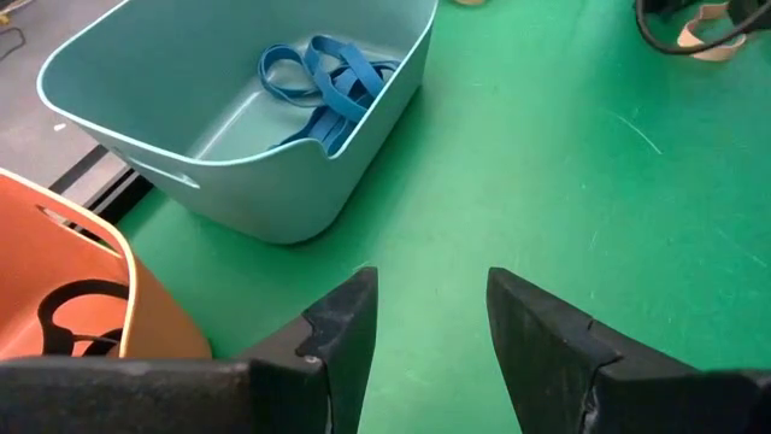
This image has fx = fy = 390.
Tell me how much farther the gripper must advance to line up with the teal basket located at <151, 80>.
Around 21.4cm forward.
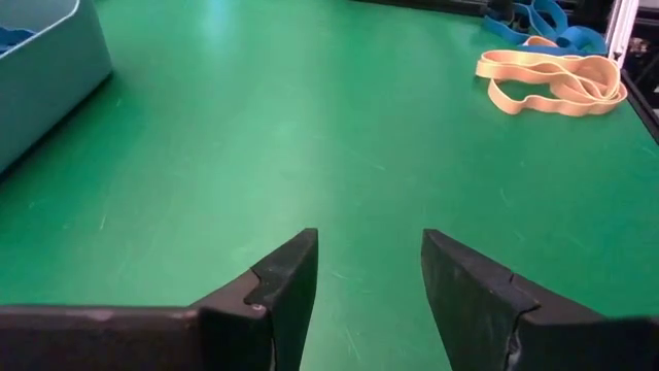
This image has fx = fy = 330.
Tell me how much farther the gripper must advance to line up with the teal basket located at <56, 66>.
Around 20.1cm forward.
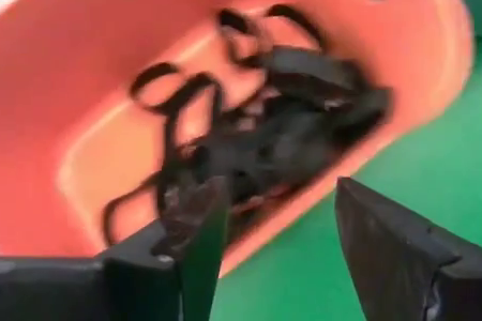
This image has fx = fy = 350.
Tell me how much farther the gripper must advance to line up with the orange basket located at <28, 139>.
Around 13.8cm forward.
